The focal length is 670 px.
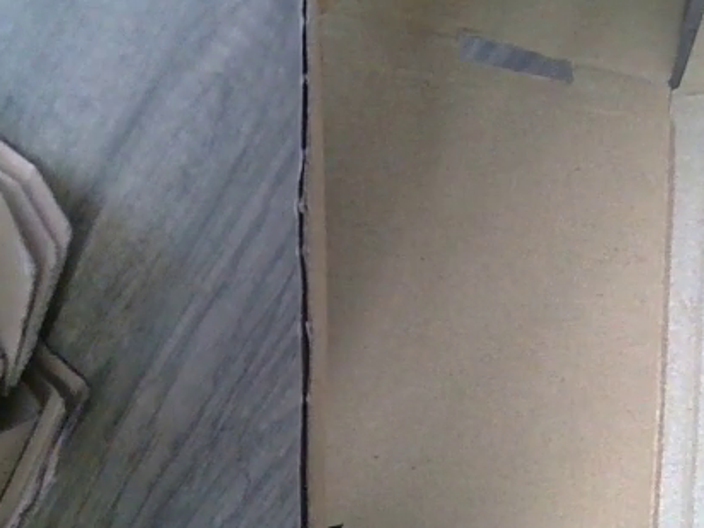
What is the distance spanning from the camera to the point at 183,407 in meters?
0.23

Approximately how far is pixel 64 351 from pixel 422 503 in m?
0.17

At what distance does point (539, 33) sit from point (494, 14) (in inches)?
0.49

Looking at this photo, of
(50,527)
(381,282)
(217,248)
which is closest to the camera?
(381,282)

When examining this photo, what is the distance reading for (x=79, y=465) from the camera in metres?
0.25

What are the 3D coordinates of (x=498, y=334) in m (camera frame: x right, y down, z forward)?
(0.033, 0.016, 0.152)

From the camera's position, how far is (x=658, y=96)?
0.573 feet

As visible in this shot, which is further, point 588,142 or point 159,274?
point 159,274

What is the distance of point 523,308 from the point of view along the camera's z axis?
155 millimetres

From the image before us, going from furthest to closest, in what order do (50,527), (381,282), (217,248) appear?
(50,527) → (217,248) → (381,282)

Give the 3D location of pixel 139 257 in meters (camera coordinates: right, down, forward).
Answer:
(-0.078, -0.002, 0.243)

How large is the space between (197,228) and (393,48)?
11.4cm

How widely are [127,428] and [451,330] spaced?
0.15 m

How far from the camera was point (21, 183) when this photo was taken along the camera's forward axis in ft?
0.84

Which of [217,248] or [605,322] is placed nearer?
[605,322]

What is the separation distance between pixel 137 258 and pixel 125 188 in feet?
0.09

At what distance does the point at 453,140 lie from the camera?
0.490ft

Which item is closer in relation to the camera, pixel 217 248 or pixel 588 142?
pixel 588 142

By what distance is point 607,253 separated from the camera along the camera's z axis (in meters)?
0.17

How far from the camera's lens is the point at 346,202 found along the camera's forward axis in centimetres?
13.7

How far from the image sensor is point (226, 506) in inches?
8.66

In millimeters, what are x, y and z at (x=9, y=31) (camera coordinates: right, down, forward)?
(-143, -96, 279)

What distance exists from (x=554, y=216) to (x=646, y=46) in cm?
4.8
